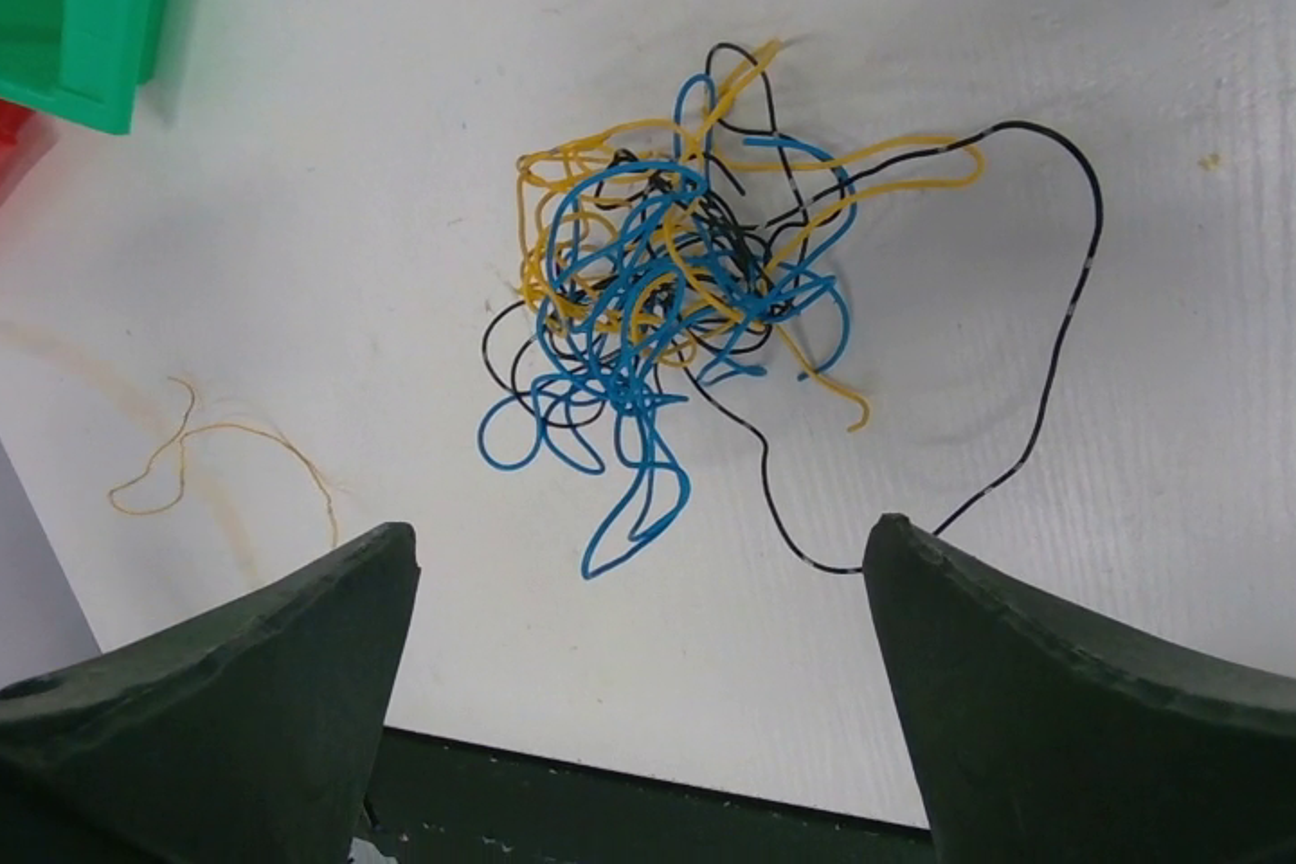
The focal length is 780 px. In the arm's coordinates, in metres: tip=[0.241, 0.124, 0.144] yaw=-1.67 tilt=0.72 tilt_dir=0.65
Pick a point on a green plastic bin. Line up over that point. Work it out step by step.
Green plastic bin: at (54, 54)
Going straight down, the gripper lands at: (851, 365)
Gap right in the image ≈ -0.377 m
Gap up in the image ≈ 0.108 m
Image right, in the arm's axes = (cos(yaw), sin(yaw)) = (cos(-1.67), sin(-1.67)) = (-0.099, -0.995)
Image up, in the arm's axes = (-sin(yaw), cos(yaw)) = (0.995, -0.099)
Move = gap right × image right + gap up × image up = -0.377 × (-0.099, -0.995) + 0.108 × (0.995, -0.099) = (0.145, 0.364) m
Target = tip + move = (0.241, 0.124) + (0.145, 0.364) = (0.386, 0.488) m
Distance to move = √(0.145² + 0.364²) = 0.392 m
Lined up before the move (within 0.02 m)? 0.392 ≥ 0.02, so no
